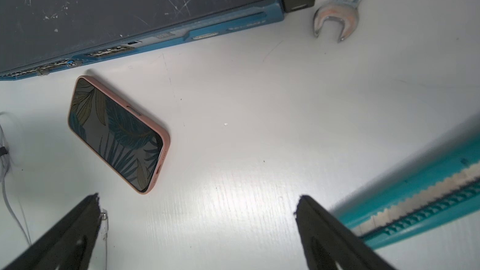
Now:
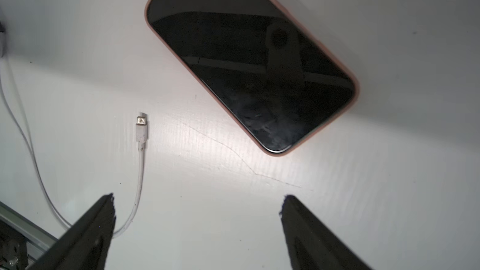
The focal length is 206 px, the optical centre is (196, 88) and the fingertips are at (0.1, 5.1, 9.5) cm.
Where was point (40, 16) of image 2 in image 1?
[26, 138]
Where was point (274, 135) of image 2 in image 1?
[140, 179]
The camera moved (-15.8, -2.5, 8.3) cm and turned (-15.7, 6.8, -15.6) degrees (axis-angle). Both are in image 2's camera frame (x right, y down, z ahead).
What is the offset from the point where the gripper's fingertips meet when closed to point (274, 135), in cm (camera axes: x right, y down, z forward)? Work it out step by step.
Match in image 1: (140, 179)
Lens distortion: small
With the camera's turn undone = (140, 179) rotated by (15.7, -6.8, 15.6) degrees = (103, 100)
Shift in x = 103 - 274 = -171 px
Pixels from centre = 103 - 196 = -93 px
Depth = (focal length × move right - pixels from centre × move ahead) / shift = (206 × (-15.8) - (-93) × 8.3) / (-171) = (-3254.8 - (-771.9)) / (-171) = -2482.9 / (-171) = 14.5 cm
Right of the camera ≈ 5.5 cm
Down from the camera ≈ 3.0 cm
From the fingertips = (right, down, depth) - fingertips = (5.5, 3.0, 14.5) - (0.1, 5.1, 9.5) = (5.4, -2.1, 5.0) cm
Between the fingers? no
